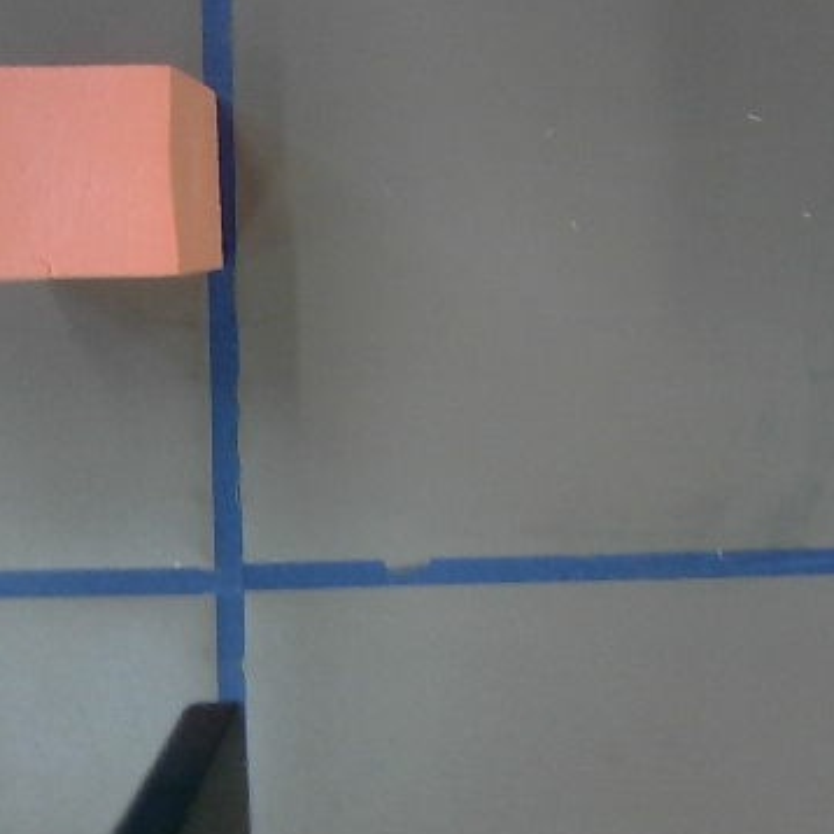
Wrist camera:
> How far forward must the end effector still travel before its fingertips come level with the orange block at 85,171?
Around 15.4 cm
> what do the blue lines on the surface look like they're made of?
They look like strips of adhesive tape, probably painter's or masking tape.
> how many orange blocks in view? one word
One
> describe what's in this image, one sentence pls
A salmon-orange block sits at the upper left of a grey surface marked with crossing blue lines, with a dark gripper-like part poking in at the bottom left.
